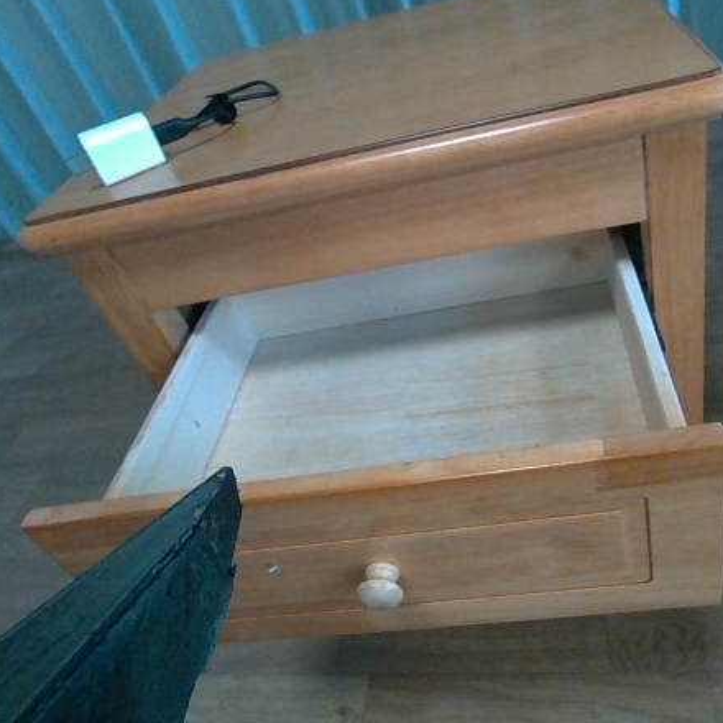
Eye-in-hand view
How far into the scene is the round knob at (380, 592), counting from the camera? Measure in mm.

about 343 millimetres

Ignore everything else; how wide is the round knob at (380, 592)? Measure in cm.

about 2.3 centimetres

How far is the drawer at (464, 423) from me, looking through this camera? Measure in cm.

about 48.0 centimetres

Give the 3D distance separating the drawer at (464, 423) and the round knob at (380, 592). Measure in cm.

about 16.1 centimetres

